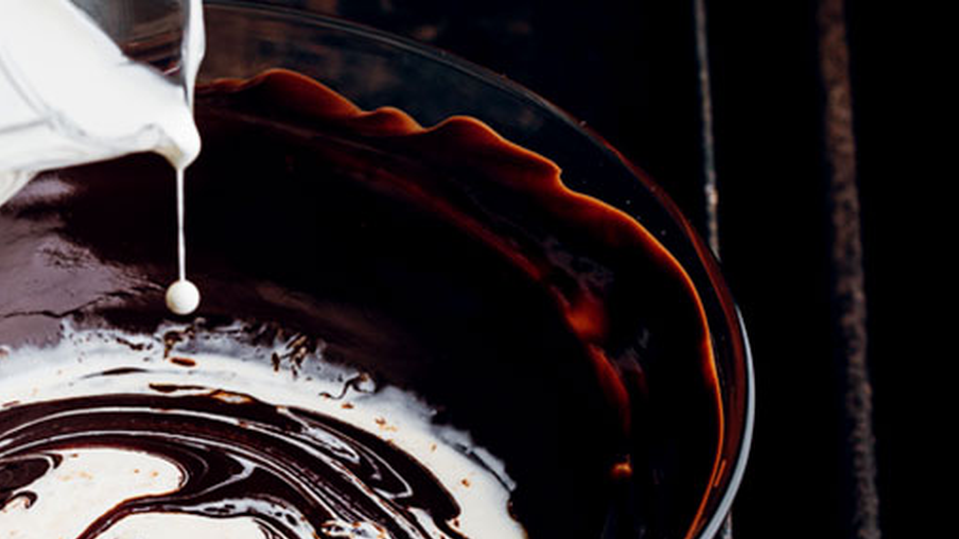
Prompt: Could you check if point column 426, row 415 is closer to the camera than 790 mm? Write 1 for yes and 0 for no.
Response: 1

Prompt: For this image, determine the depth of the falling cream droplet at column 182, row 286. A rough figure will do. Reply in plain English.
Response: I'd say 429 mm.

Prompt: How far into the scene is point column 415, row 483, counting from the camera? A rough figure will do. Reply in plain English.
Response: Close to 425 mm.

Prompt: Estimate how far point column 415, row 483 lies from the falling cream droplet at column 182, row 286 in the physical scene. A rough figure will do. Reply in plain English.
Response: Around 57 mm, point to point.

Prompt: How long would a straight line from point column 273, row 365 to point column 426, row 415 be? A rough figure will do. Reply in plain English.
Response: Just about 33 mm.

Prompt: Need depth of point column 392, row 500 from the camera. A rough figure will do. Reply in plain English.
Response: Around 421 mm.

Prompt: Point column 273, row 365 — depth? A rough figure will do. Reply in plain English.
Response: The camera is 448 mm from point column 273, row 365.

